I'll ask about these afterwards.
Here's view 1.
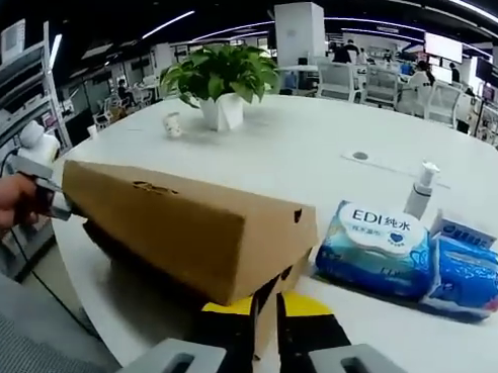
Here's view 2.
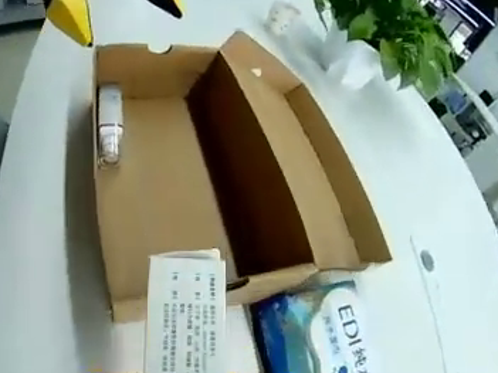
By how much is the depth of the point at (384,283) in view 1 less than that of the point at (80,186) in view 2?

0.085m

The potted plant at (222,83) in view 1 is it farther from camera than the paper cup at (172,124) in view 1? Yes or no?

no

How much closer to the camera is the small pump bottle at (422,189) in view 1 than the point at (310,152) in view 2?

0.189m

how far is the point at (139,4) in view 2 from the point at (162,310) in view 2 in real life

0.705m

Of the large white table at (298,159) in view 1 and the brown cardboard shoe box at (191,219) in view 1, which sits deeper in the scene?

the large white table

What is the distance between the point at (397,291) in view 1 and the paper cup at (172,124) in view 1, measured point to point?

0.767m

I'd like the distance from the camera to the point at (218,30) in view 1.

5.132m

